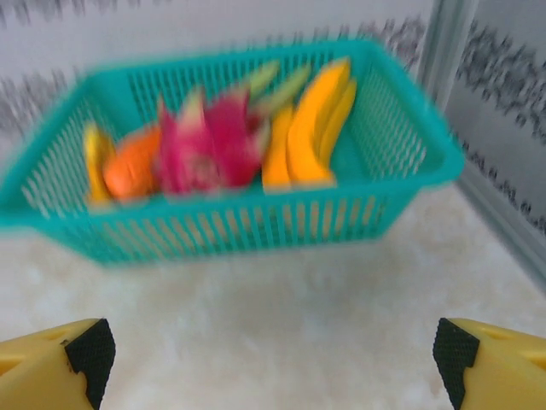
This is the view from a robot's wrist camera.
Which way should the wrist camera pan, left or right, to bring the orange fruit near <129, 166> to the middle of the image?

left

Turning the image 90 degrees counterclockwise, in which half would the orange fruit near <129, 166> land, bottom or top?

bottom

